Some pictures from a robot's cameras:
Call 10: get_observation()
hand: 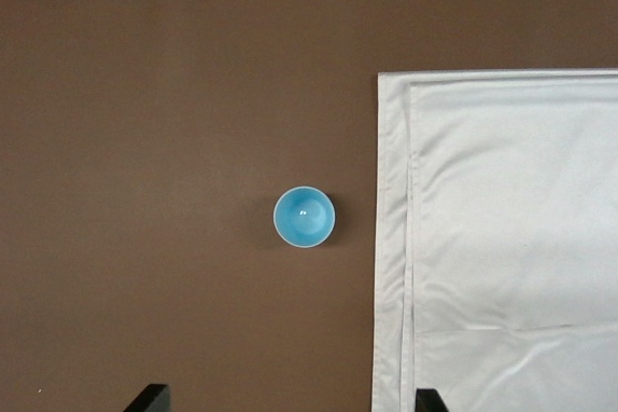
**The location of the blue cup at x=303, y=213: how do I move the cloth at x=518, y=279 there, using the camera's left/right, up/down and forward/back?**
Left by 311 mm, up by 96 mm, forward by 4 mm.

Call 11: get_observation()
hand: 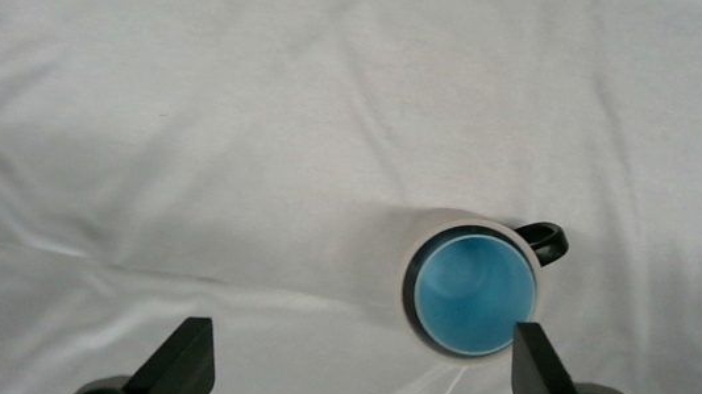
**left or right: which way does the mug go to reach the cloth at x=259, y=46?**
Left.

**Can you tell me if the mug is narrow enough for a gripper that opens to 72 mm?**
No.

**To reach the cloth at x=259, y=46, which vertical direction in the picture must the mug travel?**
Up.

